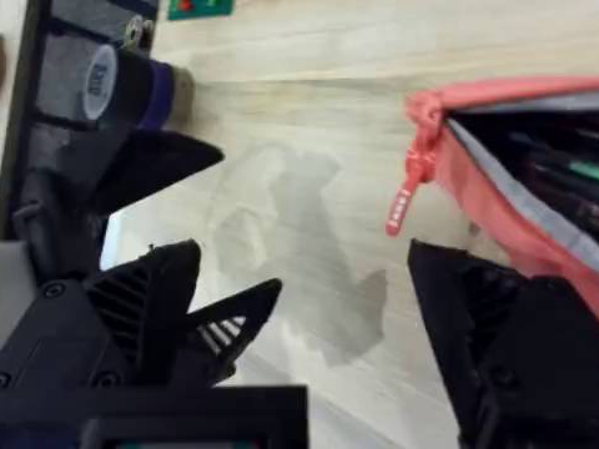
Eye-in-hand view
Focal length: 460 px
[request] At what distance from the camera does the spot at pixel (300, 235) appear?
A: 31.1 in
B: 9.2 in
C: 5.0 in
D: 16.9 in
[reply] D
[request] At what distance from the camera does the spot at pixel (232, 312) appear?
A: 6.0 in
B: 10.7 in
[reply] B
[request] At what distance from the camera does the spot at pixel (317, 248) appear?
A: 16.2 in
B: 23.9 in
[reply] A
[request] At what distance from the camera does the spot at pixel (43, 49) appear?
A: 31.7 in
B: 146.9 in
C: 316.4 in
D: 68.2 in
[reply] D
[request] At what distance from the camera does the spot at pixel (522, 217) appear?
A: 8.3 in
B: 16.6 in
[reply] A
